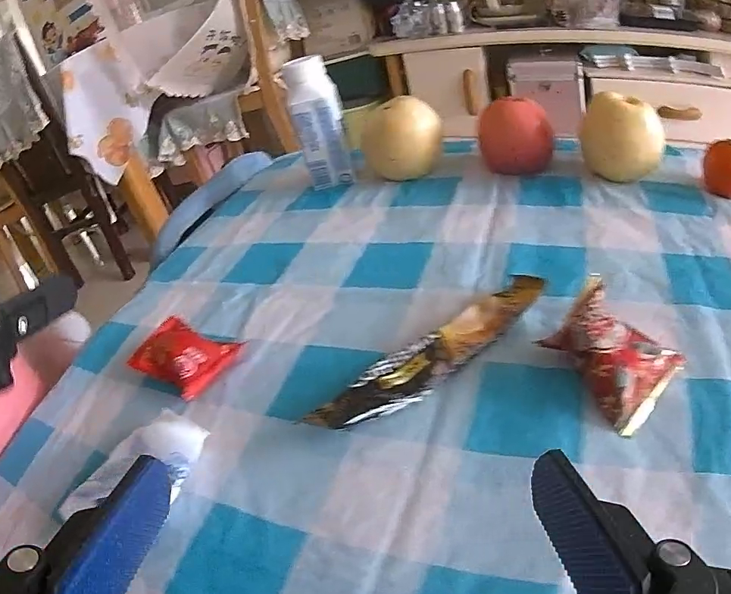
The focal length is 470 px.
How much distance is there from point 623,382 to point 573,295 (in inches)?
3.37

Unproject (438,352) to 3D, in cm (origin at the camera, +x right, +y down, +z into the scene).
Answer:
(3.8, 2.9, 24.2)

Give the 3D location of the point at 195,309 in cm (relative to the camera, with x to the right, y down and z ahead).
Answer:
(-13.6, 0.9, 35.6)

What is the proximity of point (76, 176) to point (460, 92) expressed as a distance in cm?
122.3

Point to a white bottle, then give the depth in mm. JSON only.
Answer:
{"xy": [320, 129], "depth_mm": 433}

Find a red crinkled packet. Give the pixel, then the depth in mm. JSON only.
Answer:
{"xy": [613, 364], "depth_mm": 195}

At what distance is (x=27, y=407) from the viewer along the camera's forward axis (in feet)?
1.034

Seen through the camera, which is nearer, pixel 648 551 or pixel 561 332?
pixel 648 551

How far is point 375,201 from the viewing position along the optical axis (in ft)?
1.388

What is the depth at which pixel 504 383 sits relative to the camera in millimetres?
230

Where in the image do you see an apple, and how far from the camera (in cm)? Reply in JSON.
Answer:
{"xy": [517, 136], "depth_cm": 37.7}

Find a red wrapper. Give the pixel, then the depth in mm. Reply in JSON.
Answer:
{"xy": [183, 356], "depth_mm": 273}

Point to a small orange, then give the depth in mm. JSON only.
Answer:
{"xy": [729, 168], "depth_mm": 293}

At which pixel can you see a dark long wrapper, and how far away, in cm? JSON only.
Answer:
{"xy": [432, 364], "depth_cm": 24.0}

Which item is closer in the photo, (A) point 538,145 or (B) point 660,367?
(B) point 660,367

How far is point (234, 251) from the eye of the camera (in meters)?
0.416

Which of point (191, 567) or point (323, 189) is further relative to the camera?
point (323, 189)

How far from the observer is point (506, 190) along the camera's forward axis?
15.16 inches

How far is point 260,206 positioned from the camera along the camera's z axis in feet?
1.578

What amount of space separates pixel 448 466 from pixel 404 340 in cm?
9.0

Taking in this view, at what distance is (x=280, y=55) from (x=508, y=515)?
155.5 cm

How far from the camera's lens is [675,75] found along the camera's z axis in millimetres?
1027

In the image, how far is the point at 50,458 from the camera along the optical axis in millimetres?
258
